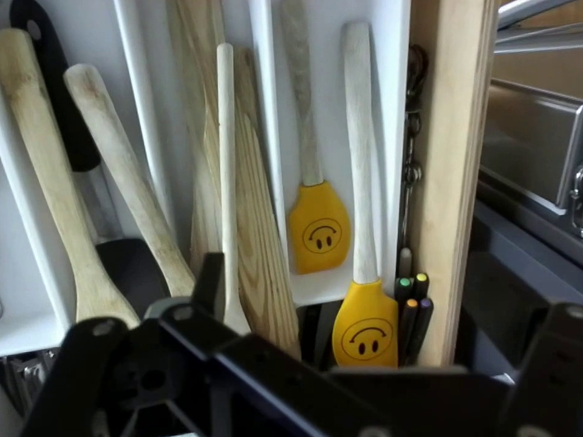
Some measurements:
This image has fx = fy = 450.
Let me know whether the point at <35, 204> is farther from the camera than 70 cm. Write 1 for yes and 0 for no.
0
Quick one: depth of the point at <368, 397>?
Approximately 9 cm
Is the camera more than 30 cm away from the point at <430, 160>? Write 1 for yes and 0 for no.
1
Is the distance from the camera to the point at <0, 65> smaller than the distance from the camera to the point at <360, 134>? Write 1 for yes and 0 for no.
1
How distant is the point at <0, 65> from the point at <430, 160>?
Approximately 32 cm
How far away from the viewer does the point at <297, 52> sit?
Approximately 34 cm
